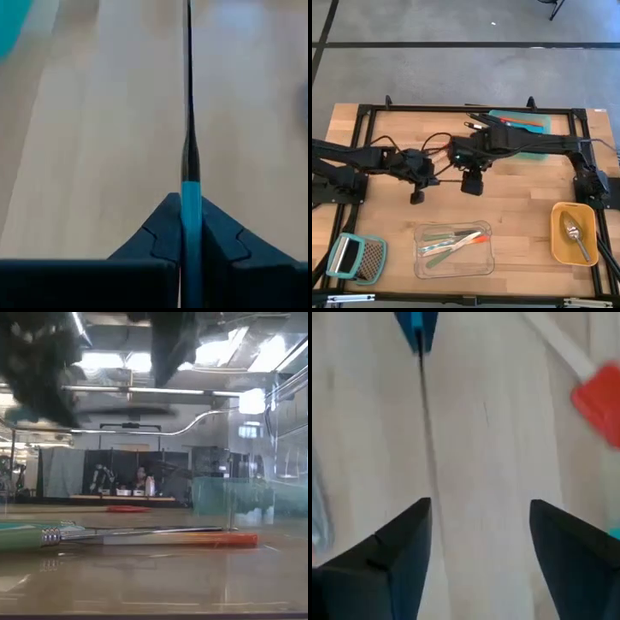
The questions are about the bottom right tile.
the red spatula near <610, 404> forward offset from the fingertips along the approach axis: 21 cm
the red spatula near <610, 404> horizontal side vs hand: Right
